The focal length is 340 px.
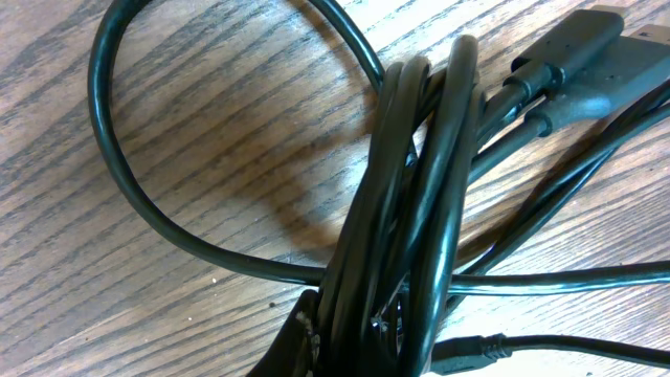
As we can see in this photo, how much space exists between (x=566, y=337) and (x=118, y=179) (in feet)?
0.67

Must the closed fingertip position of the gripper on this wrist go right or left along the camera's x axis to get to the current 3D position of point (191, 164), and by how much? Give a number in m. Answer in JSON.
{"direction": "left", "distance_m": 0.046}

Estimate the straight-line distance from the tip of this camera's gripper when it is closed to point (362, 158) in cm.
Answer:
5.1

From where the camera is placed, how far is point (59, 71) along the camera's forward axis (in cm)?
9.6

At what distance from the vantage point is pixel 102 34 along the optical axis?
0.305ft

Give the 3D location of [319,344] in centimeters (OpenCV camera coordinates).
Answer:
(-0.3, 3.2, 7.1)

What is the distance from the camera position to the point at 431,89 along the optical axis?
77 mm

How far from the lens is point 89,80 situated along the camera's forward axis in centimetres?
9.7

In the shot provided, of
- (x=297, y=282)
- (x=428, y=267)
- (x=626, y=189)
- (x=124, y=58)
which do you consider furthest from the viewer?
(x=626, y=189)

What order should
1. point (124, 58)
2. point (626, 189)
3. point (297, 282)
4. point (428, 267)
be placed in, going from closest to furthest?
point (428, 267)
point (124, 58)
point (297, 282)
point (626, 189)

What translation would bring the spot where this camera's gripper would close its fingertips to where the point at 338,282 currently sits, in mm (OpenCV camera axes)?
(2, -15, -26)

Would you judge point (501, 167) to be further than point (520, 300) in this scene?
No

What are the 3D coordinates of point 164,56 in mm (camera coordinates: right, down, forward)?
(-50, -39, 99)

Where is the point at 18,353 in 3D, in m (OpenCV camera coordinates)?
(-0.117, 0.060, 0.124)

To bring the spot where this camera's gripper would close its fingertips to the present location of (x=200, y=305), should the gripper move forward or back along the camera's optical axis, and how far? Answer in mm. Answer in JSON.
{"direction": "forward", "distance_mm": 33}

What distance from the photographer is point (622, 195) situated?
0.461ft

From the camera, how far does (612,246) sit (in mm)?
149

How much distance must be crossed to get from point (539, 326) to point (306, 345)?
140 millimetres

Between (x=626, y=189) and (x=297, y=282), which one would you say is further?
(x=626, y=189)

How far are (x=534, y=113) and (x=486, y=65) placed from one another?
48mm

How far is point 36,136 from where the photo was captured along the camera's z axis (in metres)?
0.10

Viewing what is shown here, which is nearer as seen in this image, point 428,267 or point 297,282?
point 428,267

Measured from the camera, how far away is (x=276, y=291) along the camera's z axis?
131 mm

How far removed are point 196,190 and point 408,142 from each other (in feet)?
0.25

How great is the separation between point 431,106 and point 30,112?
0.372 ft

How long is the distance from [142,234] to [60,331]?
0.169ft

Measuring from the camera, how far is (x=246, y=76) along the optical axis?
0.342 ft
